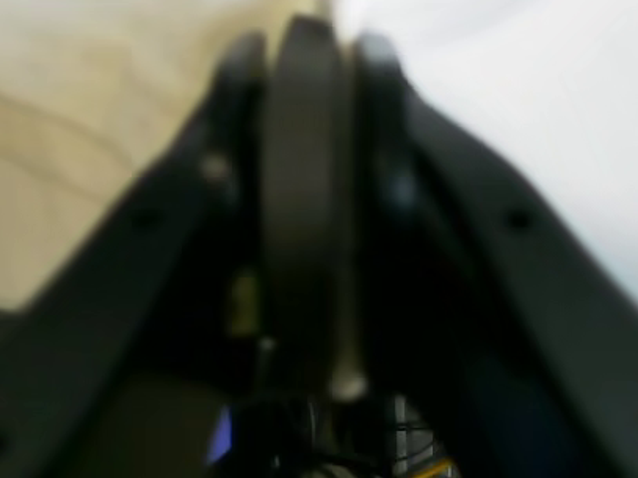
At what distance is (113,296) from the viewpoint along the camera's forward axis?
0.076m

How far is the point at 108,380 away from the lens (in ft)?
0.223

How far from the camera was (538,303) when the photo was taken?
0.234 ft

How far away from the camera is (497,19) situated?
13.3 cm

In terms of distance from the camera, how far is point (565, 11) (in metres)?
0.132

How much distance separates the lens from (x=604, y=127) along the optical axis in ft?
0.447

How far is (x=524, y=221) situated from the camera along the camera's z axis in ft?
0.270
